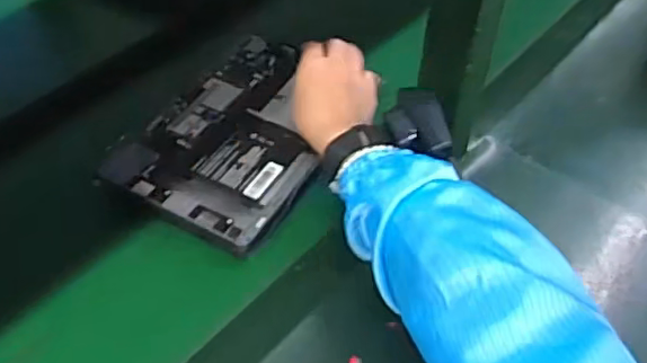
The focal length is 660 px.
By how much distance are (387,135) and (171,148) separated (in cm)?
21.6

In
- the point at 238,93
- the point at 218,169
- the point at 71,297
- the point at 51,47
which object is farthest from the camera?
the point at 51,47

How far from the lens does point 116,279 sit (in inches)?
21.34

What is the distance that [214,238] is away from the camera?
53.6 centimetres

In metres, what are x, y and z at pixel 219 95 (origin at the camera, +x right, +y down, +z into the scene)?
(-0.104, -0.086, 0.652)

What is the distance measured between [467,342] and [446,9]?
0.849 ft

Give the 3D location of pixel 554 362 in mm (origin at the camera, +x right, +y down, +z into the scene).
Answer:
(110, 86, 313)

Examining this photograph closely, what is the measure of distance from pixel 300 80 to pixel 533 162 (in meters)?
0.25

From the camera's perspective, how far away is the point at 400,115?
1.649 feet

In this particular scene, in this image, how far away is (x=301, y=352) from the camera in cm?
48.8

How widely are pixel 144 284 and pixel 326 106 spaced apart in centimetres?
21.1

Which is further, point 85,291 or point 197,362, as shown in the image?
point 85,291

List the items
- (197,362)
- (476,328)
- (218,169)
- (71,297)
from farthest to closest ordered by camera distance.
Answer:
(218,169)
(71,297)
(197,362)
(476,328)

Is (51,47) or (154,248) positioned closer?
(154,248)

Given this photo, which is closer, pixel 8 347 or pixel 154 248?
pixel 8 347

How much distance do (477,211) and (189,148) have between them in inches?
11.51

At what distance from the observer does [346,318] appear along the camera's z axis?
1.669 feet

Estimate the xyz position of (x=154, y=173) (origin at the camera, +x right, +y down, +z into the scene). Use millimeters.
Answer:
(-148, -7, 577)

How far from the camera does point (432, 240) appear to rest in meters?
0.40

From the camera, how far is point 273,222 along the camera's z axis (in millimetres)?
547

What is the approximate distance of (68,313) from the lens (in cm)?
51.2

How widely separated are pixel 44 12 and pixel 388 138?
2.267 feet

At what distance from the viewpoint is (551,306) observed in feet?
1.15
